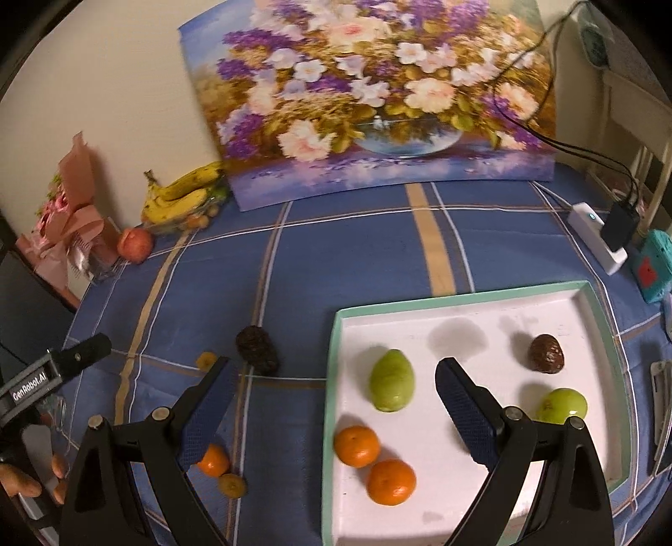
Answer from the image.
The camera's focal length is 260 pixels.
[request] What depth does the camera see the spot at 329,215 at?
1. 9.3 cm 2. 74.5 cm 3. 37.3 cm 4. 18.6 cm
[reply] 3. 37.3 cm
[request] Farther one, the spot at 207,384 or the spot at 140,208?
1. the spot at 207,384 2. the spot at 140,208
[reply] 2. the spot at 140,208
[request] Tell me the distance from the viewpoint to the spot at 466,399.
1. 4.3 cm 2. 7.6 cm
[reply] 2. 7.6 cm
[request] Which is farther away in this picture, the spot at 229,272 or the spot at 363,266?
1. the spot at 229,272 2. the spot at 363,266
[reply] 1. the spot at 229,272
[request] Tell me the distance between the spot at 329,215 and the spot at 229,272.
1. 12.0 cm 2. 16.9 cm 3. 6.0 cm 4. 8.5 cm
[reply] 2. 16.9 cm
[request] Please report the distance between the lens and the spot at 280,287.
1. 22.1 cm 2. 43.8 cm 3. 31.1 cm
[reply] 3. 31.1 cm
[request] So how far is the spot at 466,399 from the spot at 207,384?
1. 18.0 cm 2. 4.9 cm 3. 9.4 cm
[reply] 3. 9.4 cm
